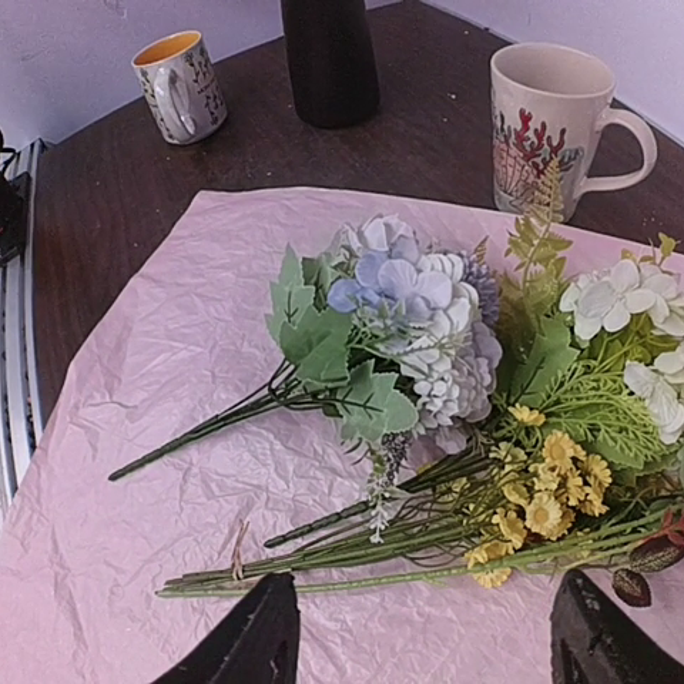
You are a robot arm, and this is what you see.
Q: Which way should the camera pan to bring the mug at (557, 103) to the middle of the frame: left or right?
A: Right
Q: If you covered the half of the photo that does show the part of the paper at (70, 612), which half would stay visible, right or left?
A: Right
Q: Assuming x increases rightward, does the mug have a smaller x-coordinate than the image's centre pixel?
A: No
